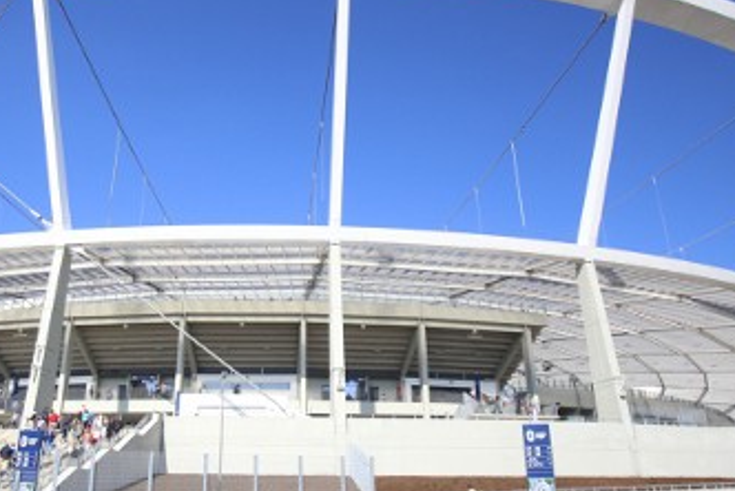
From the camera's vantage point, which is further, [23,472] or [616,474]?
[616,474]

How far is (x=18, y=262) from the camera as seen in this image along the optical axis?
28.9m

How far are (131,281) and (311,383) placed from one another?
15.5 meters

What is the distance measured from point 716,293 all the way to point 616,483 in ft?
44.6

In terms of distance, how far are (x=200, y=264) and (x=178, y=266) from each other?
1246mm

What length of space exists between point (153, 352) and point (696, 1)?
3553 cm

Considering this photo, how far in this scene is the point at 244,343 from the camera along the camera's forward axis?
4032cm

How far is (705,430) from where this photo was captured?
2623 centimetres

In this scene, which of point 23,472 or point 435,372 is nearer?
point 23,472

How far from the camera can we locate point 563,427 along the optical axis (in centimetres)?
2434

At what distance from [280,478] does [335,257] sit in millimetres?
8525

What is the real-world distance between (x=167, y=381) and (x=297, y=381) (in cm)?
1034

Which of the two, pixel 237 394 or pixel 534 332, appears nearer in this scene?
pixel 237 394

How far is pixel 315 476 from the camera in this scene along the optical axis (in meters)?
22.1

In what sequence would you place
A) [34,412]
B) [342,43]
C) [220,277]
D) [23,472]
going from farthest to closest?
[220,277] > [342,43] > [34,412] > [23,472]

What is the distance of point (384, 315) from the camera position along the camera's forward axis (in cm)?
3794

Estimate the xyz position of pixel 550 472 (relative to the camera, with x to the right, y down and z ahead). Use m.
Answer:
(4.83, 6.22, 17.74)

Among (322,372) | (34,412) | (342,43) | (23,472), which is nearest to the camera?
(23,472)

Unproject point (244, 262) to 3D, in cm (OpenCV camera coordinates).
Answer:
(-597, 86, 2966)

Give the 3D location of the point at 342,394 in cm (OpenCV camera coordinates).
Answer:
(-107, 564, 2355)

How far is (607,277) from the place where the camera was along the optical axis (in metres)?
31.3

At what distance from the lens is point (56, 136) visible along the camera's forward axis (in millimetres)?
24822

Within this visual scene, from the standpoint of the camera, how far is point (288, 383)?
42283 mm
